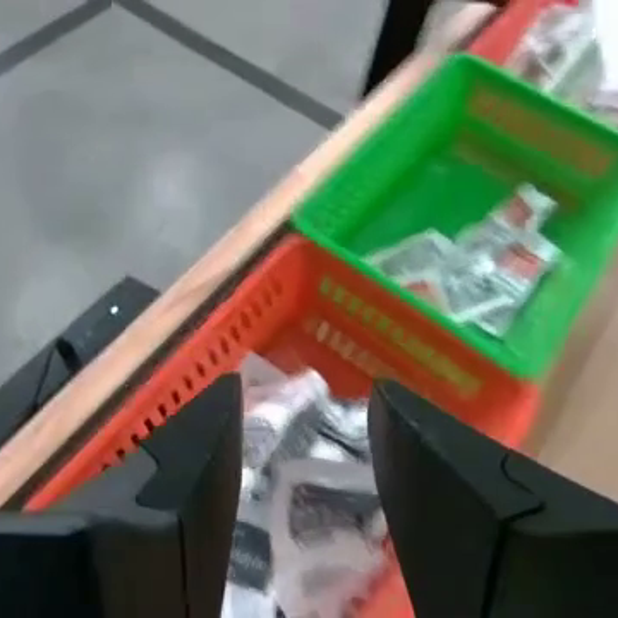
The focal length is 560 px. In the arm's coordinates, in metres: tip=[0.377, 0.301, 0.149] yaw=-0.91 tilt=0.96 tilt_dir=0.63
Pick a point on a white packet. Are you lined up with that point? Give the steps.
White packet: at (328, 517)
Spot straight below the gripper: (286, 525)
Offset right in the picture: about 0.014 m
Offset up in the picture: about 0.004 m
Picture right, in the arm's axes = (cos(yaw), sin(yaw)) = (cos(-0.91), sin(-0.91)) = (0.614, -0.790)
Picture up, in the arm's axes = (-sin(yaw), cos(yaw)) = (0.790, 0.614)
Move = offset right * picture right + offset up * picture up = 0.014 * (0.614, -0.790) + 0.004 * (0.790, 0.614) = (0.012, -0.009) m
New position = tip + move = (0.377, 0.301) + (0.012, -0.009) = (0.389, 0.292) m
Length of the move = sqrt(0.012^2 + (-0.009)^2) = 0.015 m
Lined up (within 0.02 m)? 0.015 < 0.02, so yes
